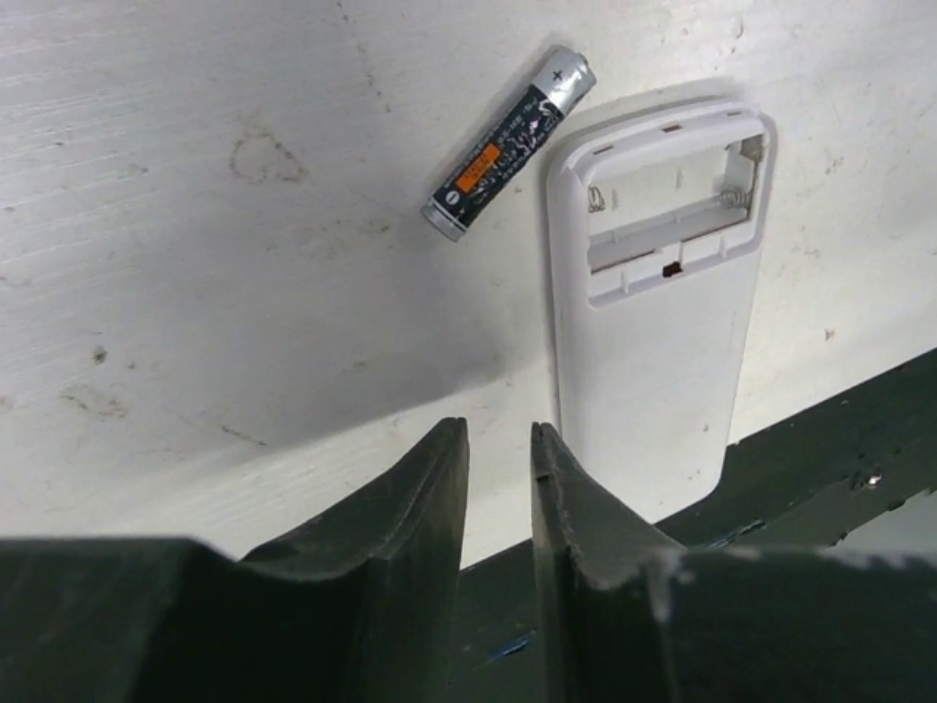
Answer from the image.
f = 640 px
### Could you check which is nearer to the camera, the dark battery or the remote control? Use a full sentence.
Checking the dark battery against the remote control, the one with less depth is the dark battery.

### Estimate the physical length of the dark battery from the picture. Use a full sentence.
A ruler laid along the dark battery would read about 1.7 in.

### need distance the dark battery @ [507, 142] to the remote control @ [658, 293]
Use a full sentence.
The segment joining the dark battery and the remote control has a length of 2.0 in.

